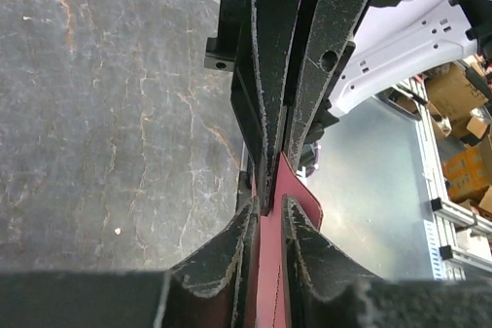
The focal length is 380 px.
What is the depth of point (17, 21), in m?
0.458
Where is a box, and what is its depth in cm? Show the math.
Pixel: (453, 94)
Edges: (438, 108), (469, 82)
Apparent size = √((469 - 438)² + (108 - 82)²) = 40 px
Real size ≈ 27.8 cm
Distance from the camera = focal length × real size / apparent size = 380 × 27.8 / 40 = 264.1 cm
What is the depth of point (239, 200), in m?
0.550
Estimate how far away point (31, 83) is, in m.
0.438
